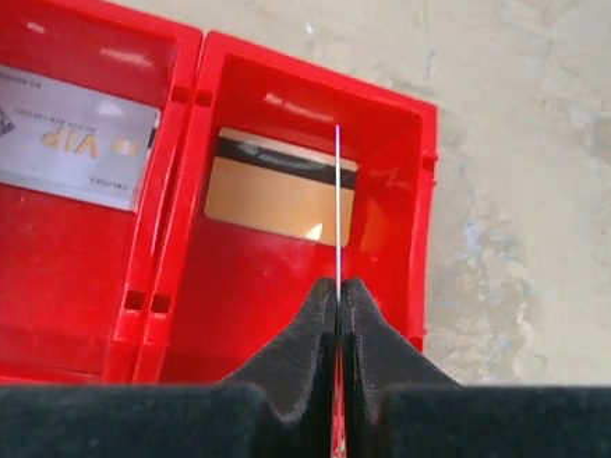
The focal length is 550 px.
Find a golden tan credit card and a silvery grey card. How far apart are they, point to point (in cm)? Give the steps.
Golden tan credit card: pixel (269, 185), depth ≈ 31.4 cm
Silvery grey card: pixel (31, 131), depth ≈ 27.3 cm
Gap in the image plane ≈ 11.7 cm
Depth gap = 31.4 - 27.3 = 4.1 cm
Straight-line distance = √(gap in the image plane² + depth gap²) = √(11.7² + 4.1²) = 12.4 cm
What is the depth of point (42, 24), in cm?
23.9
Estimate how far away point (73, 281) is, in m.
0.270
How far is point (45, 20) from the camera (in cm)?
23.5
